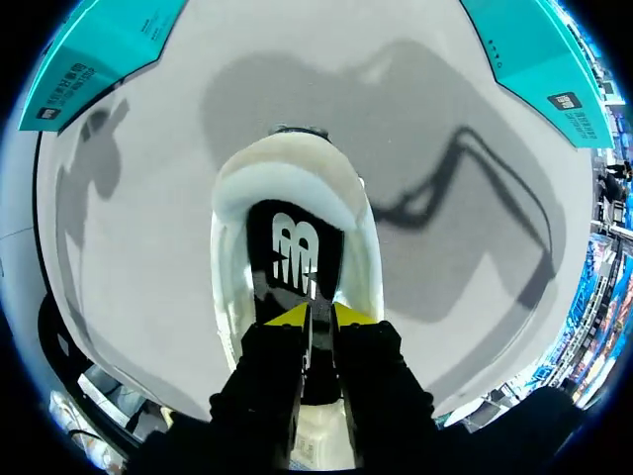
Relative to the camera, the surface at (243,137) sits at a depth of 6.0in.
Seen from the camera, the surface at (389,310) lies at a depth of 7.4in.
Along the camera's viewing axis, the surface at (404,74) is 5.8in out.
